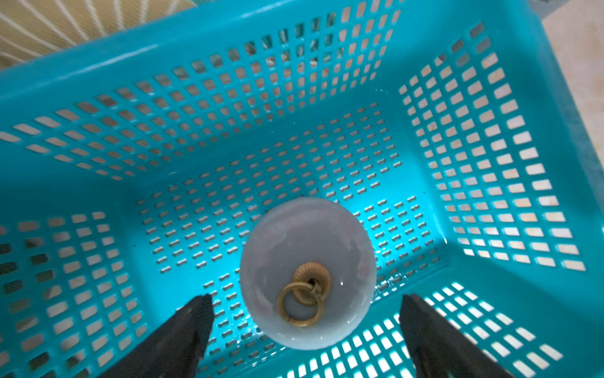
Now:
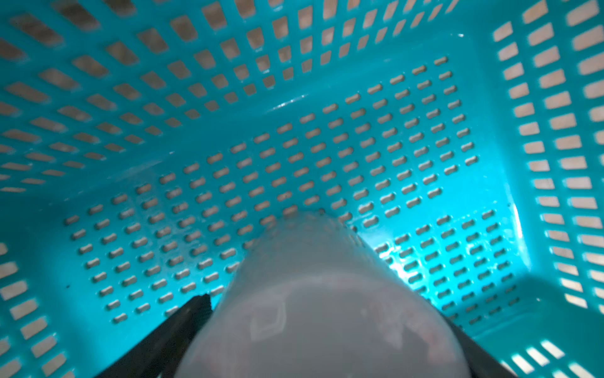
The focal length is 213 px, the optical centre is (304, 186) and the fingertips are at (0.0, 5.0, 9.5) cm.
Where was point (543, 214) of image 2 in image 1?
[441, 195]
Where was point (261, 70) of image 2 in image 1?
[266, 111]
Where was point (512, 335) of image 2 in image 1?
[434, 281]
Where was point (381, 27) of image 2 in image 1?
[332, 88]
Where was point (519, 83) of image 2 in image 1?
[415, 117]
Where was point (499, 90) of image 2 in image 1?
[407, 121]
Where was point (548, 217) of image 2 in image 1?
[444, 197]
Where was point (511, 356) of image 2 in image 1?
[432, 294]
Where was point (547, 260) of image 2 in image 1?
[451, 227]
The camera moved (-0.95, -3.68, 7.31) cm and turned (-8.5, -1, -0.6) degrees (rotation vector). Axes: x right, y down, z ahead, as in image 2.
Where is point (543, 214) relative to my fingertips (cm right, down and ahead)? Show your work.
Match in image 1: (441, 195)
Lens distortion: small
Without the rotation = (441, 195) rotated by (8.5, 1, 0.6) degrees = (447, 165)
Parallax in x = 447 − 543 = -96 px
Pixels from centre = 447 − 304 = 143 px
Depth = (focal length × move right − pixels from centre × move ahead) / parallax = (213 × (-0.95) − 143 × 7.31) / (-96) = (-202.35 − 1045.33) / (-96) = -1247.68 / (-96) = 13.0 cm
Right of the camera = (x − centre x) × depth / focal length = (543 − 304) × 13.0 / 213 = 14.6 cm
Down from the camera = (y − centre y) × depth / focal length = (214 − 186) × 13.0 / 213 = 1.7 cm
Offset = (right, down, depth) − fingertips = (14.6, 1.7, 13.0) − (0.0, 5.0, 9.5) = (14.6, -3.3, 3.5) cm
Between the fingers? no
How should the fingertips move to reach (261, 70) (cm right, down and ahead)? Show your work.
Match in image 1: (266, 111)
Lens distortion: small
Without the rotation = (266, 111) rotated by (8.5, 1, 0.6) degrees = (268, 73)
Parallax in x = 268 − 261 = 7 px, too small to triangulate
Depth ≈ 10.6 cm
Right of the camera ≈ -2.2 cm
Down from the camera ≈ -5.4 cm
Offset = (right, down, depth) − fingertips = (-2.2, -5.4, 10.6) − (0.0, 5.0, 9.5) = (-2.2, -10.4, 1.1) cm
Between the fingers? no
